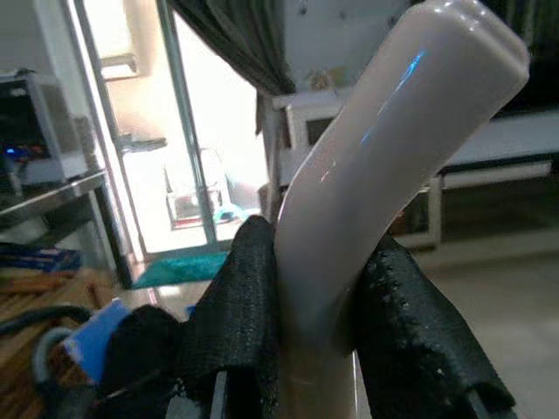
> What's the z-distance of the spot at pixel (132, 324) from the camera? Reply in plain English.
I'd say 92.9 centimeters.
> what depth is the spot at pixel (497, 58) at
Reply in plain English.
The depth is 6.2 centimeters.
> Is the spot at pixel (403, 297) at a shallower depth than the spot at pixel (93, 308)? (yes/no)
yes
> What's the distance to the spot at pixel (283, 295) from the camera position? Reply in plain English.
Somewhere near 7.4 centimeters.
> Estimate depth: the spot at pixel (303, 316). Reply in plain English.
7.5 centimeters from the camera.
> How far back from the lens is the spot at pixel (402, 165)? Reply in plain English.
Maybe 6.7 centimeters.
> How far would I have to move to get from the spot at pixel (93, 308) to the spot at pixel (403, 297) in a straight line? Reply in plain English.
Estimated: 119.4 centimeters.
